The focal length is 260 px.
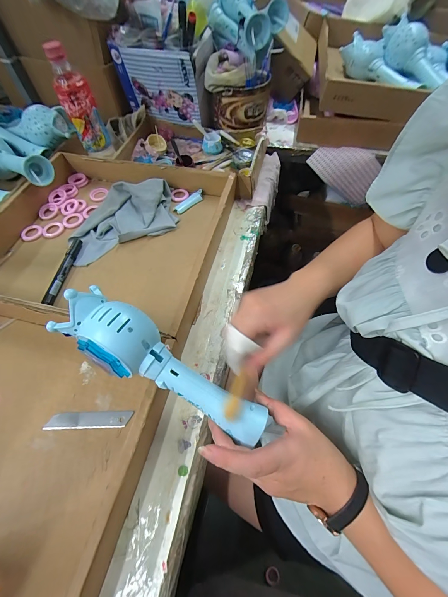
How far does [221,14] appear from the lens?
532 millimetres

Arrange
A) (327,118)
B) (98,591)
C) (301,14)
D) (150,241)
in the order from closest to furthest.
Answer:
(98,591) → (150,241) → (327,118) → (301,14)

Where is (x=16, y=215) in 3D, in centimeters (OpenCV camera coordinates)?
(-37.0, -14.7, 46.8)

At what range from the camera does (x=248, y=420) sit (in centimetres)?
26.0

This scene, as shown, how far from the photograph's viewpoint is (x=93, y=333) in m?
0.241

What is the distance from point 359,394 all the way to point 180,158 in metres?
0.532

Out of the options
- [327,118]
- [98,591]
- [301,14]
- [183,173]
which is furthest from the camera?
[301,14]

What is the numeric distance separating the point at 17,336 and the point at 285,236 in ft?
2.686

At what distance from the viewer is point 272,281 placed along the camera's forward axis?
1032 millimetres

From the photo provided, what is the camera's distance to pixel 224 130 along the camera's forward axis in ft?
1.946

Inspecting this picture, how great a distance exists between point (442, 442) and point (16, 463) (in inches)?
15.96

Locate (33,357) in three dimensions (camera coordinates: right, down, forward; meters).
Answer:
(-0.256, 0.080, 0.354)

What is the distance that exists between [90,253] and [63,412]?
0.842 ft

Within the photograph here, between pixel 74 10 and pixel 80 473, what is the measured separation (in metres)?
0.723

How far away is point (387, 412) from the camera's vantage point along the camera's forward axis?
0.221 meters

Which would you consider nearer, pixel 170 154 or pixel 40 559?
pixel 40 559

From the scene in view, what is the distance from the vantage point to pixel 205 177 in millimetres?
506

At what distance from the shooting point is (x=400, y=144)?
204 millimetres

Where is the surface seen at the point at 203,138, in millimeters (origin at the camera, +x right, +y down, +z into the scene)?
(-46, -364, 599)

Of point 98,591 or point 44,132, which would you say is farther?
point 44,132

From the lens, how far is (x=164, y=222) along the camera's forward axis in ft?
1.562

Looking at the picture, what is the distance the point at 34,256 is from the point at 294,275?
0.434m
